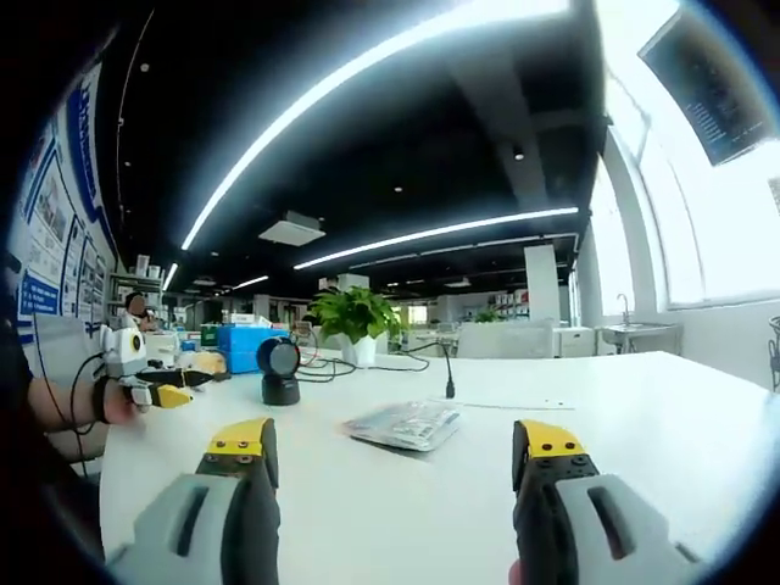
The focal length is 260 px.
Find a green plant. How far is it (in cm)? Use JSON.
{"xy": [358, 313], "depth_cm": 93.6}
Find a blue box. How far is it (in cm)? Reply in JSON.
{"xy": [234, 340], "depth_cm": 64.5}
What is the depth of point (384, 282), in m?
5.560
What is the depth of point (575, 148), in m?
2.063
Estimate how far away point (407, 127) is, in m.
2.140
